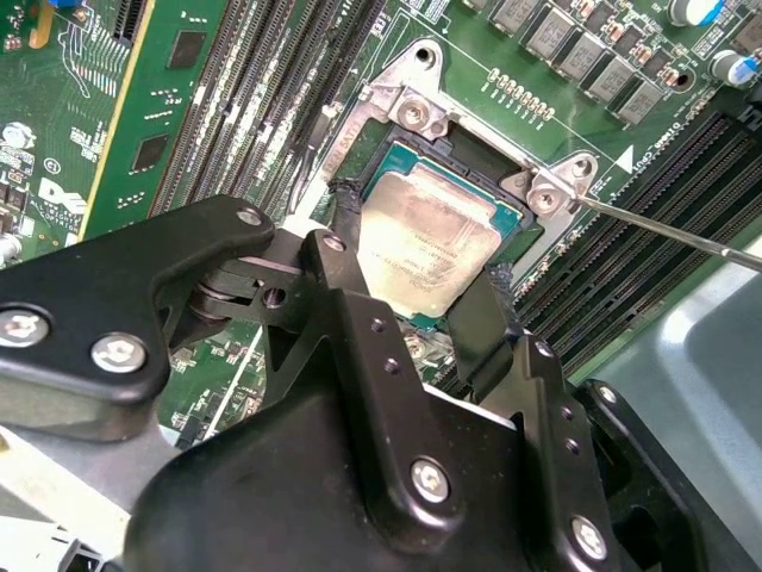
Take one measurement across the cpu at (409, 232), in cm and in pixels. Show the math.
Real size ≈ 4.3 cm
Endpoints: (362, 205), (477, 271)
Size in the image = sqrt((477 - 362)^2 + (271 - 205)^2) = 133 px
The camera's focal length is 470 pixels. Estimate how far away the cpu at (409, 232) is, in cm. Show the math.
Depth = focal length * real size / size in the image = 470 * 4.3 / 133 = 15.2 cm
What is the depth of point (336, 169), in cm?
14.2
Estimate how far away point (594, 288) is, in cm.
16.0
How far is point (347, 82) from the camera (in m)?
0.129
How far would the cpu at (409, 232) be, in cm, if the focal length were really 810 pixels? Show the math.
Depth = focal length * real size / size in the image = 810 * 4.3 / 133 = 26.2 cm
